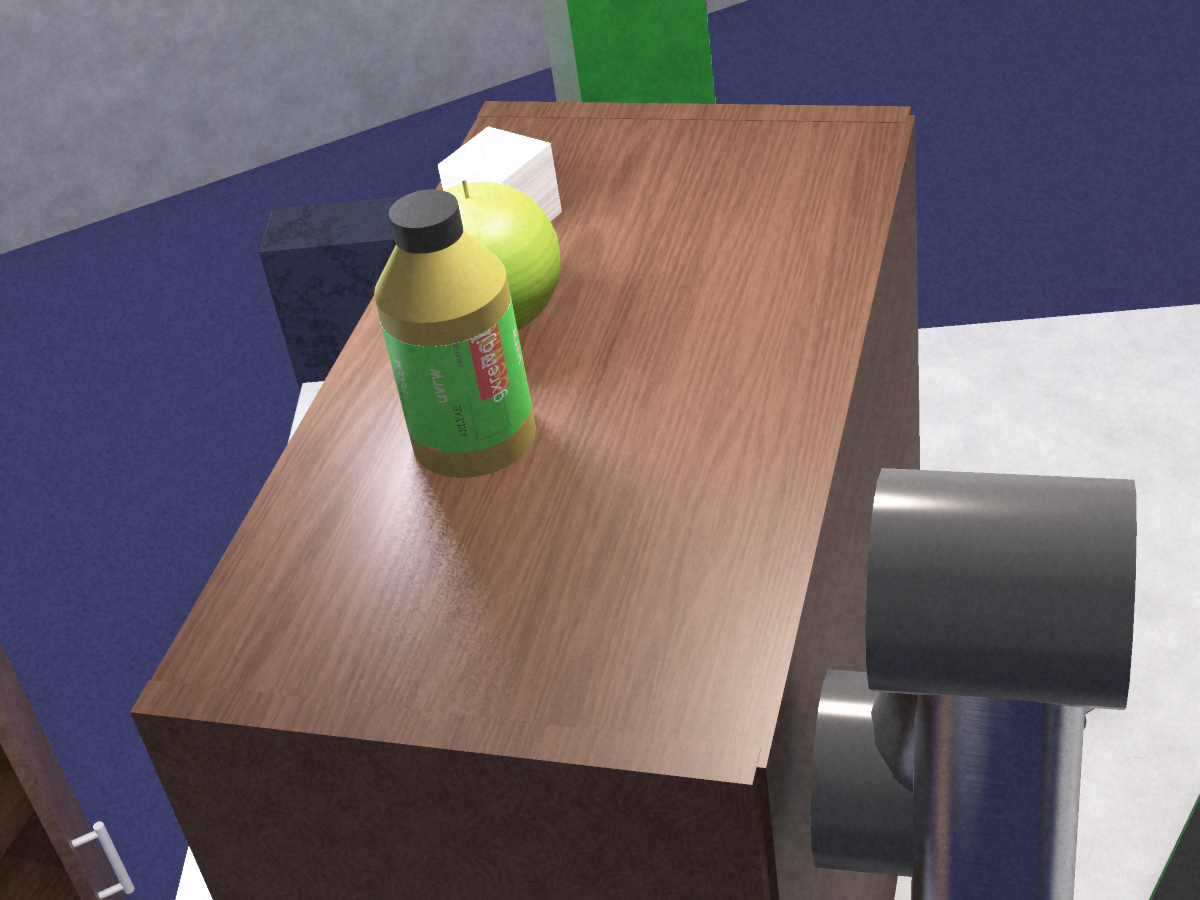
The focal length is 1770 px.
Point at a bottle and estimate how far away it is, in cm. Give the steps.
Location: (453, 342)
Opposite edges: (421, 191), (478, 475)
Span in pixels = sqrt((478 - 421)^2 + (475 - 191)^2) = 290 px
Real span ≈ 13.3 cm
Depth = focal length * real span / span in pixels = 1770 * 13.3 / 290 = 81.2 cm
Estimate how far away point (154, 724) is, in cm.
72.6
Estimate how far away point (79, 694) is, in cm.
271.7
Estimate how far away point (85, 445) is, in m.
3.202
